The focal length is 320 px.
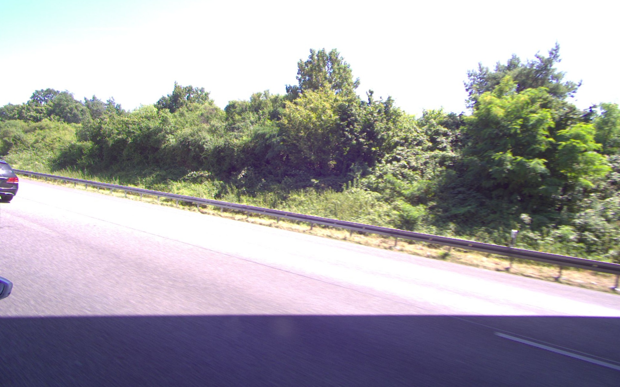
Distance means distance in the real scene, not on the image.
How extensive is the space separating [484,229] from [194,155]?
74.6 feet

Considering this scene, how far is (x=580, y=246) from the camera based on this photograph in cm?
1233

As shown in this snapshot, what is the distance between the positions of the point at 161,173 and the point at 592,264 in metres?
27.3

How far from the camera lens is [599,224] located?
12869 mm

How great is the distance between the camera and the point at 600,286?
9.51 meters

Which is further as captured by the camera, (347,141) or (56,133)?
(56,133)

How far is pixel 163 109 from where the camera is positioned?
3262 centimetres

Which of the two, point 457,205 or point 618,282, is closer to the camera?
point 618,282

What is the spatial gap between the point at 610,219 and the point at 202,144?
26.0m

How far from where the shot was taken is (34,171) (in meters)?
35.9

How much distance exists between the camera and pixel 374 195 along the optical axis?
58.5 ft

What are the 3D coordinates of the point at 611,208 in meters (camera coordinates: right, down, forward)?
(13.59, 0.28, 14.45)

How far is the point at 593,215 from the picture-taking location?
1337cm

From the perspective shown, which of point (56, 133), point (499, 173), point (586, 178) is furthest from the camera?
point (56, 133)

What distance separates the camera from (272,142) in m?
21.6

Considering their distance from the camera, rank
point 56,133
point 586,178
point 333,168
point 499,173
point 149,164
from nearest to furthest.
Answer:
point 499,173, point 586,178, point 333,168, point 149,164, point 56,133

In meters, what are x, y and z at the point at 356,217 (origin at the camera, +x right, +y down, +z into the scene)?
(2.29, 0.74, 16.35)

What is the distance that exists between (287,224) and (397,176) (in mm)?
8085

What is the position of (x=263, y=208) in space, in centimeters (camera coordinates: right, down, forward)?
(-240, 31, 1592)

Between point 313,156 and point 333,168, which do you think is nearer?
point 313,156

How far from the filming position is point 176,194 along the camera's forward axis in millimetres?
23297

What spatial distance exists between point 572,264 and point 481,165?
7124mm

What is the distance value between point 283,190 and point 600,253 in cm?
1528
